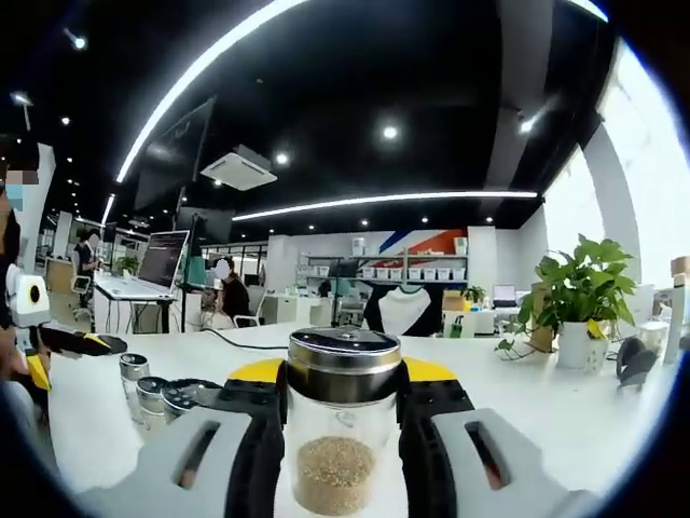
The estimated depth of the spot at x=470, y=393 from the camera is 0.4 m.
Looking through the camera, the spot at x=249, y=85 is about 1.9 m away.
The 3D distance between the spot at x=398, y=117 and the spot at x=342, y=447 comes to 3.0 m.
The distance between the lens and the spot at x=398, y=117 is 2.4 m.
